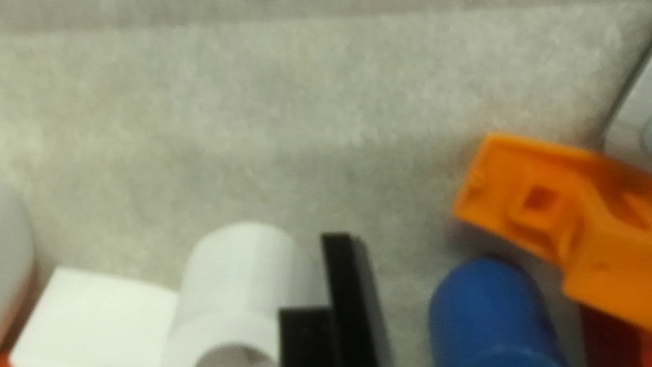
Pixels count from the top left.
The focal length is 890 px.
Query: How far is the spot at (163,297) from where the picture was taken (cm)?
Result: 22 centimeters
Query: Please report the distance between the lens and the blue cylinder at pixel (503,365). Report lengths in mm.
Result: 190 millimeters
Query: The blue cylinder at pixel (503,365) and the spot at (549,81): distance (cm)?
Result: 6 centimeters
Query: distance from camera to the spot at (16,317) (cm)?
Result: 23 centimeters
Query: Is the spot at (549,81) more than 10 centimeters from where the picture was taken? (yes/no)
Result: Yes
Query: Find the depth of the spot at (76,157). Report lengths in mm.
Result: 213 millimeters
